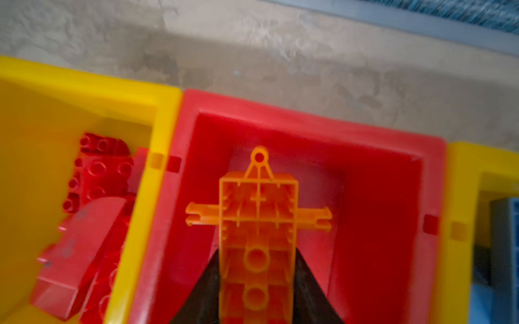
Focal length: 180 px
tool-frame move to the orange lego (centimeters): 0.0 to the right / 3.2 up / 0.1 back
